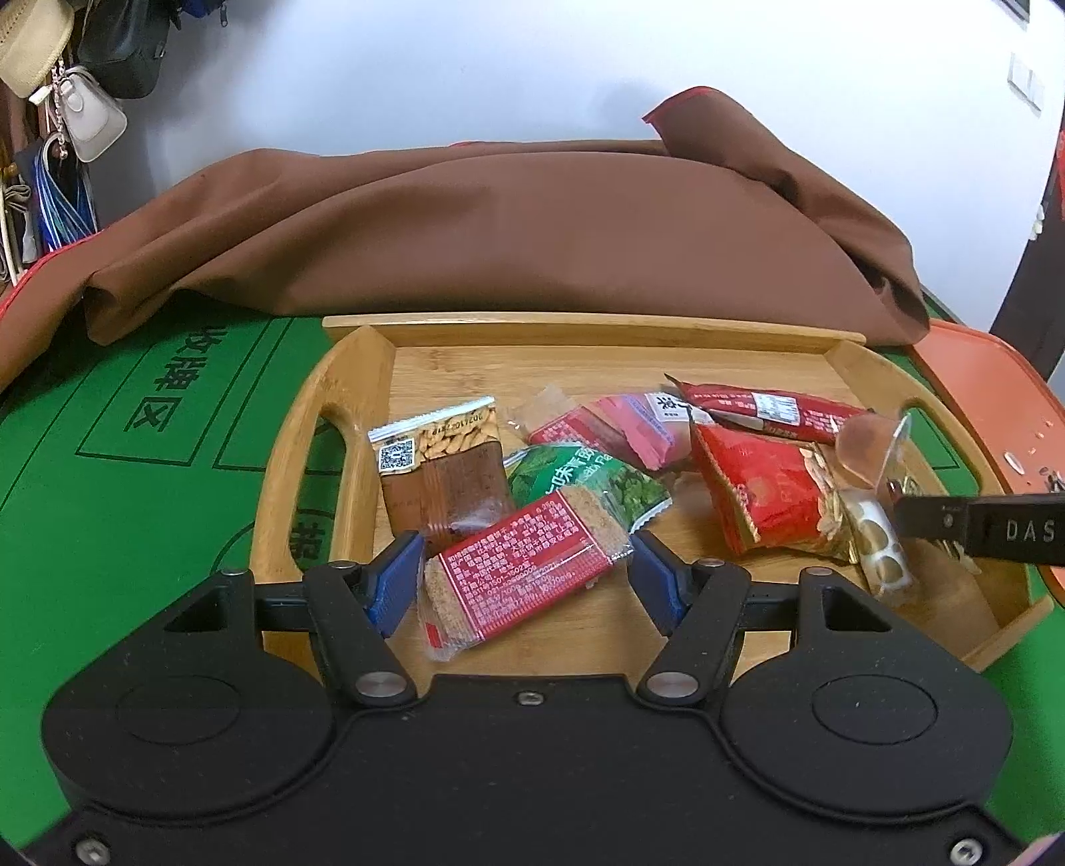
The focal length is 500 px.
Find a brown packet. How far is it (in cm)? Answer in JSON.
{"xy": [441, 470], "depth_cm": 18.7}
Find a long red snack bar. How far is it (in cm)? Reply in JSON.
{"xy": [778, 413], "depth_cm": 23.7}
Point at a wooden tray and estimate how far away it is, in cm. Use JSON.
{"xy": [405, 365], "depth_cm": 26.3}
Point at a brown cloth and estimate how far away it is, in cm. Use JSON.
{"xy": [711, 220], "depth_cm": 36.1}
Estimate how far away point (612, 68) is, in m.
0.64
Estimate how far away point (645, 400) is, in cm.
21.1
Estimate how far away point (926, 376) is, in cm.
33.8
